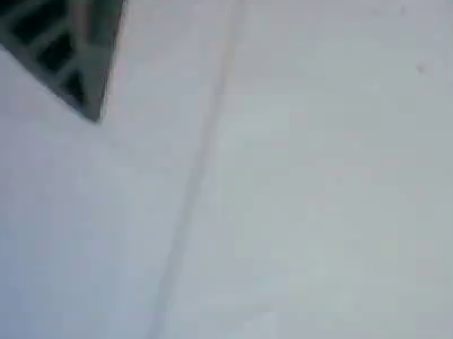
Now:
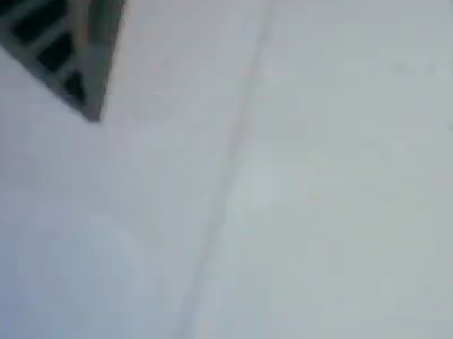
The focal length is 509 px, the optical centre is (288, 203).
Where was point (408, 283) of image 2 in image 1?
[416, 311]
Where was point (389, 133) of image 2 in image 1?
[397, 171]
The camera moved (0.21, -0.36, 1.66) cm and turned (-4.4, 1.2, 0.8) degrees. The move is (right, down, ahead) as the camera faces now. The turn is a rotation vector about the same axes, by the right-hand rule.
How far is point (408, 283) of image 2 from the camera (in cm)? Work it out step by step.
Same point in image 1: (416, 311)
Lens distortion: small
With the camera's turn undone = (416, 311) rotated by (4.4, -1.2, -0.8) degrees = (404, 269)
Disparity in y = 269 - 283 = -14 px
Pixels from centre = 269 - 203 = 66 px
Depth = (focal length * move down - pixels from centre * move ahead) / disparity = (509 * (-0.36) - 66 * 1.66) / (-14) = (-183.24 - 109.56) / (-14) = -292.8 / (-14) = 20.9 cm
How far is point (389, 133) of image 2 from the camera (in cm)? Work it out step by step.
Same point in image 1: (397, 171)
Lens distortion: small
With the camera's turn undone = (397, 171) rotated by (4.4, -1.2, -0.8) degrees = (386, 130)
Disparity in x = 386 - 389 = -3 px, too small to triangulate
Depth by eye ≈ 20.1 cm
